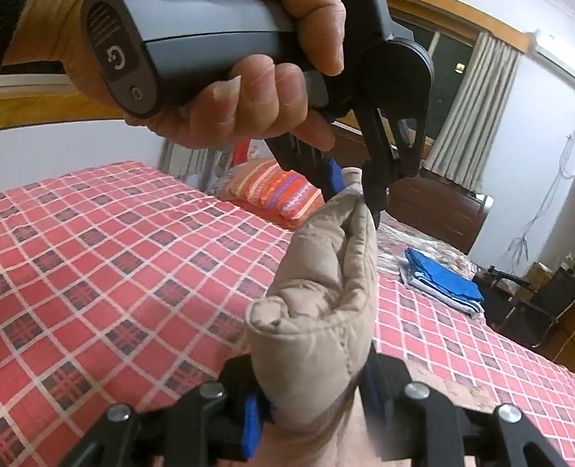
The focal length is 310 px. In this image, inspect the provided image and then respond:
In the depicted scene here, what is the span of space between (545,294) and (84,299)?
2.626m

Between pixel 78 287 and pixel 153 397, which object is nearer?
pixel 153 397

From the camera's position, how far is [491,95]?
2.021 metres

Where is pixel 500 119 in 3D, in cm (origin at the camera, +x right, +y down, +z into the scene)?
(175.4, -100.6, 204.7)

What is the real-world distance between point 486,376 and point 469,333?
13.5 cm

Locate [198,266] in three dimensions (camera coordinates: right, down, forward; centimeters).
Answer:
(-13.4, 4.8, 45.4)

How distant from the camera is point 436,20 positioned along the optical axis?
2.106 meters

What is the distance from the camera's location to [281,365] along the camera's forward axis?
0.250ft

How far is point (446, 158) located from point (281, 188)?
1.681 meters

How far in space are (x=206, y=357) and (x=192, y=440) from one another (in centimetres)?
26.8

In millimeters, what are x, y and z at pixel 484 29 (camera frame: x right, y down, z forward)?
(1644, -1842, 1877)

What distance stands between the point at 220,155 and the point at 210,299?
2.036 metres

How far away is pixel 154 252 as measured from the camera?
44.5 cm

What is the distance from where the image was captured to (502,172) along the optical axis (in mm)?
2230

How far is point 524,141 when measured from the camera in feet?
6.845

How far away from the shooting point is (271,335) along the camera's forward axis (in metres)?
0.076

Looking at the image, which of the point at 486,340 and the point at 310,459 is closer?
the point at 310,459

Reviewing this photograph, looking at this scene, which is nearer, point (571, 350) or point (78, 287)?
point (78, 287)

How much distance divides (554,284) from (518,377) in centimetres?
204.0

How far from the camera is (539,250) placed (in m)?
2.244

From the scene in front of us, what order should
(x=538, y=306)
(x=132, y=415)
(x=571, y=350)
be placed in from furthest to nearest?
(x=538, y=306), (x=571, y=350), (x=132, y=415)

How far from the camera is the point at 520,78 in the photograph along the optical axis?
6.355 ft

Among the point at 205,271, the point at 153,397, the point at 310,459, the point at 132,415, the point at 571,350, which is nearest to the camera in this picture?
the point at 132,415
